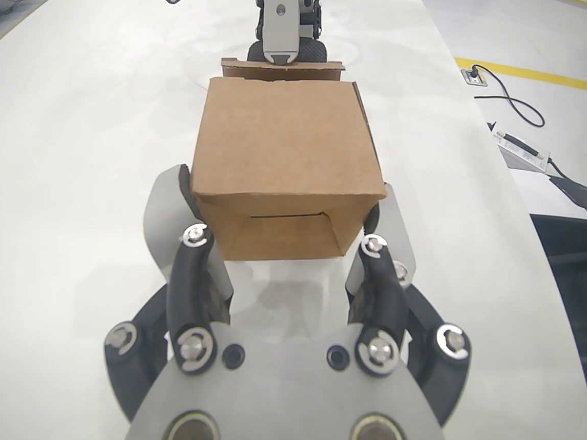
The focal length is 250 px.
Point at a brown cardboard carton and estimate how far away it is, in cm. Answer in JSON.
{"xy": [288, 179], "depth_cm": 9.9}
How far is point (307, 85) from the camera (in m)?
0.133
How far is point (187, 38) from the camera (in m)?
0.295
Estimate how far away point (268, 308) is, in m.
0.149
